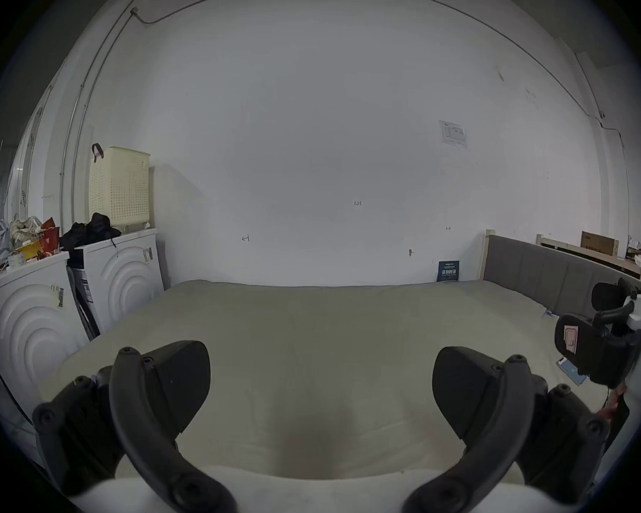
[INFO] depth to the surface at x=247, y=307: 85.2 cm
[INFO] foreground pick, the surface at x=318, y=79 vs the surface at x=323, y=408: the surface at x=323, y=408
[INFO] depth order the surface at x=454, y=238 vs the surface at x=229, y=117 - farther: the surface at x=454, y=238
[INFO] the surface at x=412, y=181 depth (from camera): 106.6 cm
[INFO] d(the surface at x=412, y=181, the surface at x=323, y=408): 116.4 cm
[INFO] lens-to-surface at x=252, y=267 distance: 116.4 cm
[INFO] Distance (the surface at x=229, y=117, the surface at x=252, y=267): 92.3 cm
